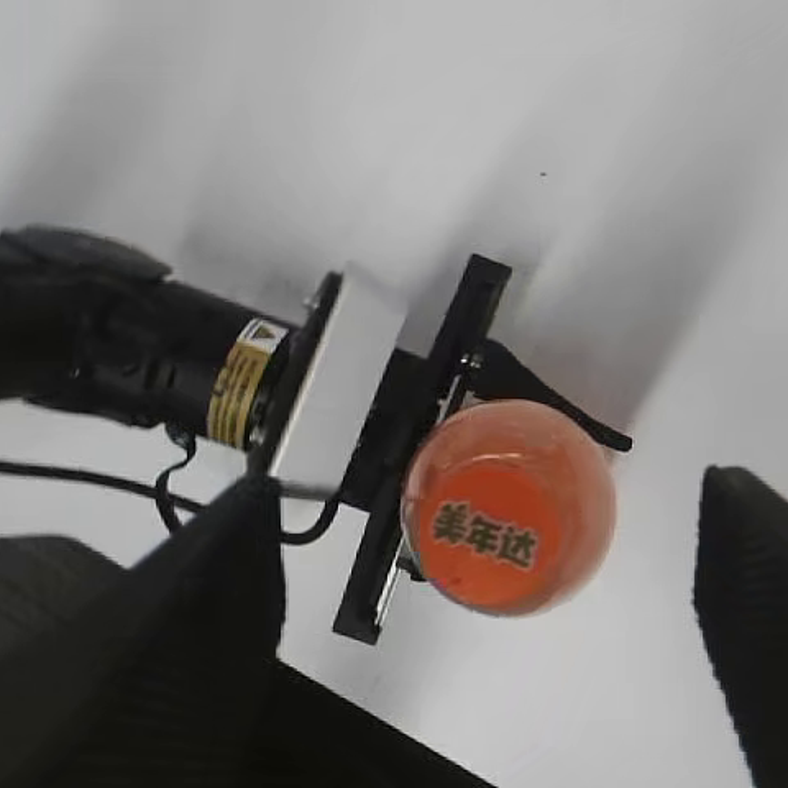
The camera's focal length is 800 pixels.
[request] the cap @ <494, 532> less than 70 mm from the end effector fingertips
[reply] yes
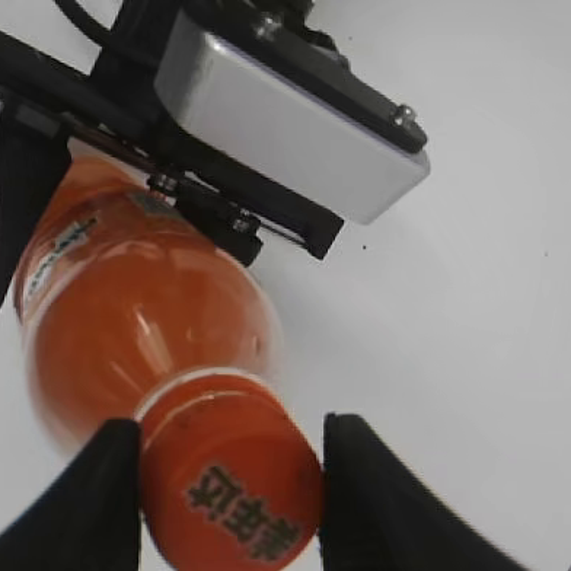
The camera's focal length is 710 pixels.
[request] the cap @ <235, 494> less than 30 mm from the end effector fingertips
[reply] yes
